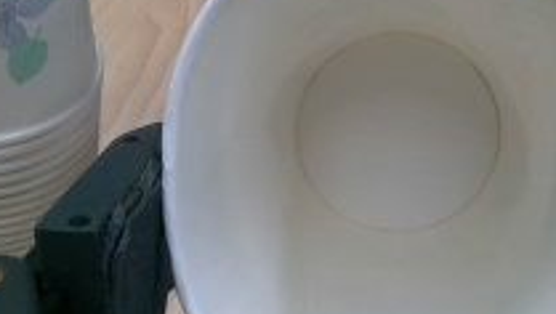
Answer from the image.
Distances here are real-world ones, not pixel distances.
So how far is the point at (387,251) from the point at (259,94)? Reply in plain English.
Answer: approx 4.8 centimeters
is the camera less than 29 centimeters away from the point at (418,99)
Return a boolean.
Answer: True
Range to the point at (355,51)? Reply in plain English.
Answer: The depth is 13.1 centimeters.
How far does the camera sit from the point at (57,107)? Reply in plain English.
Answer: 17.5 centimeters, roughly.
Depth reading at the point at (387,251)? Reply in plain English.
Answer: It's roughly 13.0 centimeters from the lens.
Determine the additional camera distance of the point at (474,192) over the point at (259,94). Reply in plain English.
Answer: It's 2.2 centimeters farther away.
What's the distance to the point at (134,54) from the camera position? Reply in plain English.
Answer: 34.5 centimeters from the camera.
